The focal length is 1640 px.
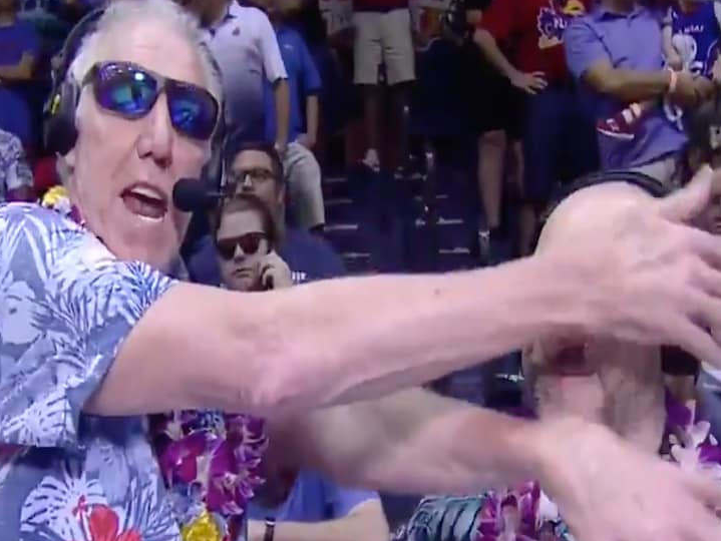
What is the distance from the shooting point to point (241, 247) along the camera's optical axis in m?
3.16

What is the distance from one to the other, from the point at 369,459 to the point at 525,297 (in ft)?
1.21

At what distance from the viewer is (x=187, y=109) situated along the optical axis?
144 centimetres

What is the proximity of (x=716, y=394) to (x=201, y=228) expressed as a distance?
53.2 inches

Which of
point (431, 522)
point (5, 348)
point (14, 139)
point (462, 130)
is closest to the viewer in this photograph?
point (5, 348)

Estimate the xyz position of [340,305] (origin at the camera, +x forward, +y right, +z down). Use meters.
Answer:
(1.17, -0.01, 0.02)

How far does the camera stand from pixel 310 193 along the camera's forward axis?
5018mm

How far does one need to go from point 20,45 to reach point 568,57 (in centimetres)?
190

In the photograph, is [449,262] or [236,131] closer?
[236,131]

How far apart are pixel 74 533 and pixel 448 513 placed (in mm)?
483

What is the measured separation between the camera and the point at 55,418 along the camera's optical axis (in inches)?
49.6

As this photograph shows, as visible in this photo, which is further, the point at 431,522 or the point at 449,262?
the point at 449,262

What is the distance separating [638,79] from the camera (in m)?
4.76

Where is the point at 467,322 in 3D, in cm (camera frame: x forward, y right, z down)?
(114, 7, 4)

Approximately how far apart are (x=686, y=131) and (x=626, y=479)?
372 cm

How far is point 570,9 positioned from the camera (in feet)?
16.9

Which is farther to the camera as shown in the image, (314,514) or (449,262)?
(449,262)

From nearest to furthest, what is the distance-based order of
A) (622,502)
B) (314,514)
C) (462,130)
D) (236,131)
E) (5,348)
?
(622,502), (5,348), (314,514), (236,131), (462,130)

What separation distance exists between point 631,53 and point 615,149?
295 mm

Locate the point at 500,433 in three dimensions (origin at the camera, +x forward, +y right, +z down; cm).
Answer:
(128, 11, 13)

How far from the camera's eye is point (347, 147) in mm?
6606

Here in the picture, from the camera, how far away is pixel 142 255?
144 cm

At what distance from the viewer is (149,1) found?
1496 millimetres
